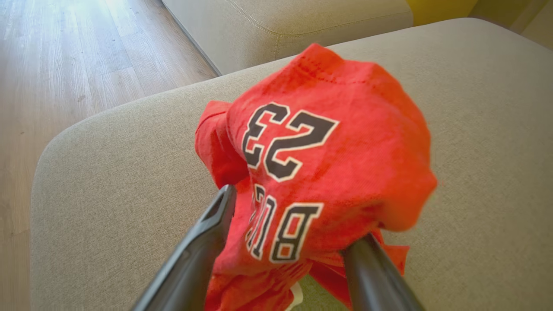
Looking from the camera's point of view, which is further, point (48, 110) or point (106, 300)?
point (48, 110)

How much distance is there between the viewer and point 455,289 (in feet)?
0.535

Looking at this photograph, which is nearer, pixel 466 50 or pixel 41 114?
pixel 466 50

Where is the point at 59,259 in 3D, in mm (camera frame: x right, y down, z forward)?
(-182, 89, 170)

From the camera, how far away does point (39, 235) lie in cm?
18.5

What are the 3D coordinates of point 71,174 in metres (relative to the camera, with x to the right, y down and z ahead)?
(-0.217, 0.022, 0.218)

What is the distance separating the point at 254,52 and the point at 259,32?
0.044 meters

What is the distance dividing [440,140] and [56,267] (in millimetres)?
412

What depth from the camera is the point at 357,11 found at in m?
0.529

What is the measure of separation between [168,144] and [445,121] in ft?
1.154

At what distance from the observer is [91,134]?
0.251 m

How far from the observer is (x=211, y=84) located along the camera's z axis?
0.302m

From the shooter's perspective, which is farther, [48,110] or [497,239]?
[48,110]

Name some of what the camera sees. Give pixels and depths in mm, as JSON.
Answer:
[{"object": "seat", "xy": [107, 195], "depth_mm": 200}]

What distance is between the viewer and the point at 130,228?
18.0cm

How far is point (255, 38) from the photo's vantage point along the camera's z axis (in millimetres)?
480

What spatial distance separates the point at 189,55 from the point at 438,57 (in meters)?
0.943

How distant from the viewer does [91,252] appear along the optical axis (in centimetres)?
17.0
